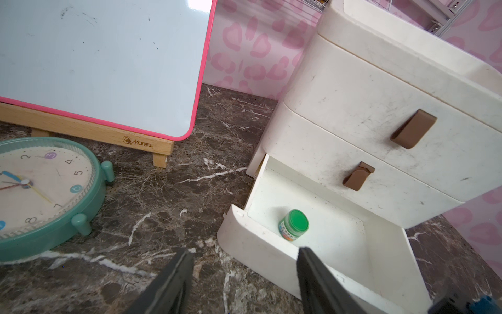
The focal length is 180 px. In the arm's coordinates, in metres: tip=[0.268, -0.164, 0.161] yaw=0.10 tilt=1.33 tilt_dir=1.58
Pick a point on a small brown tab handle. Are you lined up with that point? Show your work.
Small brown tab handle: at (412, 131)
Going straight down, the gripper lands at: (199, 311)
Offset right in the image ≈ 0.168 m
Offset up in the image ≈ 0.117 m
Image right, in the arm's axes = (cos(yaw), sin(yaw)) = (cos(0.10), sin(0.10)) = (0.995, 0.100)
Image up, in the arm's axes = (-sin(yaw), cos(yaw)) = (-0.100, 0.995)
Move = offset right × image right + offset up × image up = 0.168 × (0.995, 0.100) + 0.117 × (-0.100, 0.995) = (0.155, 0.133) m
Target = tip + move = (0.268, -0.164) + (0.155, 0.133) = (0.423, -0.031) m
Distance to move = √(0.155² + 0.133²) = 0.204 m
Lined up (within 0.02 m)? 0.204 ≥ 0.02, so no
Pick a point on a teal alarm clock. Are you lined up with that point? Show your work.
Teal alarm clock: at (55, 177)
Going straight down, the gripper lands at: (199, 311)
Offset right in the image ≈ -0.184 m
Offset up in the image ≈ 0.094 m
Image right, in the arm's axes = (cos(yaw), sin(yaw)) = (cos(0.10), sin(0.10)) = (0.995, 0.100)
Image up, in the arm's axes = (-sin(yaw), cos(yaw)) = (-0.100, 0.995)
Move = offset right × image right + offset up × image up = -0.184 × (0.995, 0.100) + 0.094 × (-0.100, 0.995) = (-0.192, 0.075) m
Target = tip + move = (0.268, -0.164) + (-0.192, 0.075) = (0.076, -0.089) m
Distance to move = √((-0.192)² + 0.075²) = 0.206 m
Lined up (within 0.02 m)? 0.206 ≥ 0.02, so no
